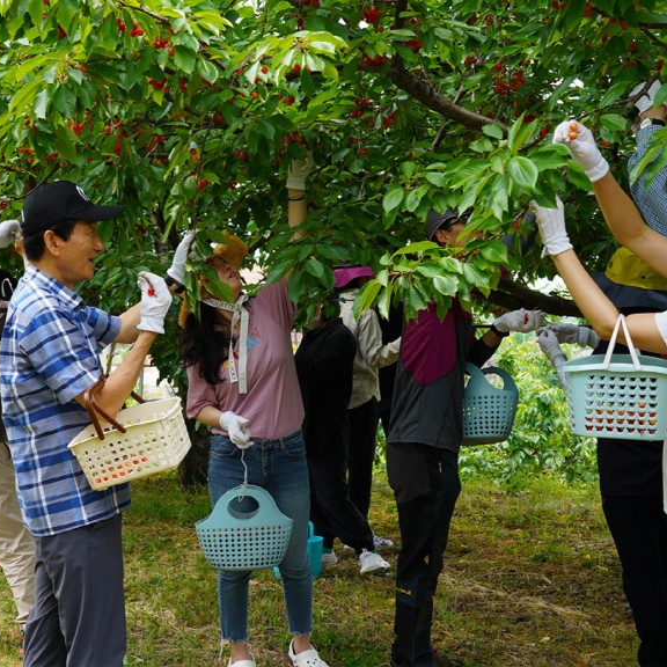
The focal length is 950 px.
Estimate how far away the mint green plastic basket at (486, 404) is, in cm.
402.0
